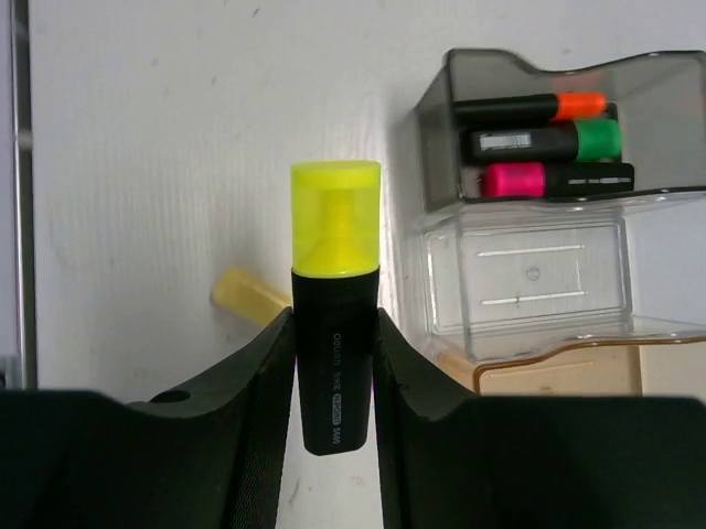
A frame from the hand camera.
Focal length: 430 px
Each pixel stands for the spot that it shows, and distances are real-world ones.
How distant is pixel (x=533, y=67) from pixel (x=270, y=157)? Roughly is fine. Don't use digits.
Six inches.
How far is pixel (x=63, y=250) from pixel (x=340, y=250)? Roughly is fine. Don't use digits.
Eight inches.
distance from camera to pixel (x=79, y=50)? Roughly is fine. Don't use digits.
Ten inches.
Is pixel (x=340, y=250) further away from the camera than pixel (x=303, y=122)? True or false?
False.
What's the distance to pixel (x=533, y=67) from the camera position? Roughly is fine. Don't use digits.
Ten inches.
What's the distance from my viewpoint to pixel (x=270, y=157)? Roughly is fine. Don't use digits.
Ten inches.
